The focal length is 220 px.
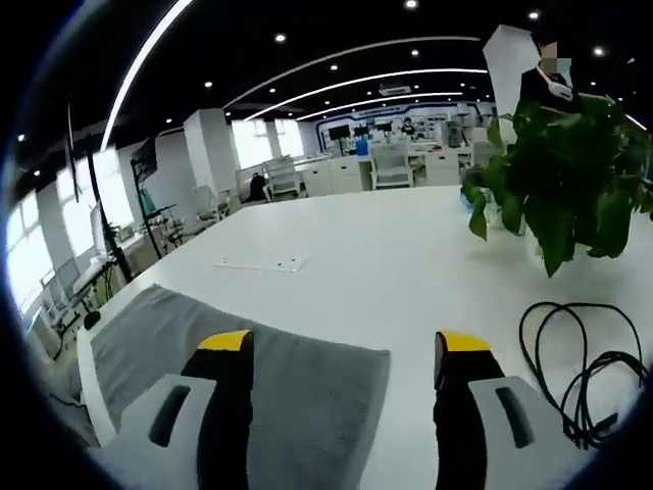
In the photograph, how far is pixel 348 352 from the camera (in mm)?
236

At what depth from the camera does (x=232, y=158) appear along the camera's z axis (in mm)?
4240

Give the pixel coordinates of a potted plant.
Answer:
[561, 174]

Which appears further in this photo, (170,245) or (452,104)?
(452,104)

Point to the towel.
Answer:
[153, 327]

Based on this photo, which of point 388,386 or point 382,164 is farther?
point 382,164

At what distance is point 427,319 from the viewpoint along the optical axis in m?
0.256

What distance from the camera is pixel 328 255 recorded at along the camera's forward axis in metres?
0.476

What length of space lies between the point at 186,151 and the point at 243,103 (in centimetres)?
187.3

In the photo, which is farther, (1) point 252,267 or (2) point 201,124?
(2) point 201,124

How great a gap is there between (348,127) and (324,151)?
118.8 cm

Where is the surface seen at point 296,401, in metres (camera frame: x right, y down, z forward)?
(-0.045, 0.178, 0.181)

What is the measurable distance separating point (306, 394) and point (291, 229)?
0.548 m

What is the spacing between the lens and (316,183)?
281.4 centimetres

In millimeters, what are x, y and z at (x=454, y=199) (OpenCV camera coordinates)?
(396, -128, 647)

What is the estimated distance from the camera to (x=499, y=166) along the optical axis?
0.256 metres

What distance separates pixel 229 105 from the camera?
12.704 feet

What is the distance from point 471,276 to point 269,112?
22.009ft

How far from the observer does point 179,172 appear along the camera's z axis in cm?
394.4

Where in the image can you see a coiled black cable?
(576, 357)
